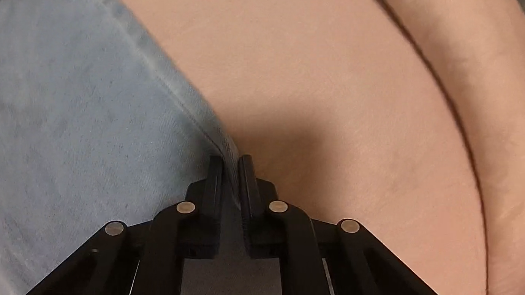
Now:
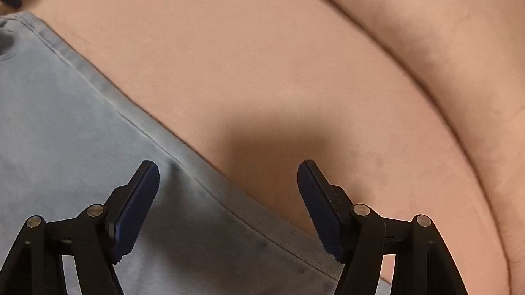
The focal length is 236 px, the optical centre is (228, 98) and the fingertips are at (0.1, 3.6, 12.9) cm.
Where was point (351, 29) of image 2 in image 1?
[400, 38]
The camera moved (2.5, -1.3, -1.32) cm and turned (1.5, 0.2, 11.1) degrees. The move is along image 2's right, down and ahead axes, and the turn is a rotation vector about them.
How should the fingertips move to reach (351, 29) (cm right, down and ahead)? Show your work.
Same point in image 1: (400, 38)
Lens distortion: too large to triangulate
Depth by eye ≈ 14.4 cm
Right of the camera ≈ 8.6 cm
Down from the camera ≈ -4.9 cm
From the fingertips = (right, down, depth) − fingertips = (8.6, -4.9, 14.4) − (0.1, 3.6, 12.9) = (8.5, -8.5, 1.5) cm
Would the fingertips close on that exact spot? no
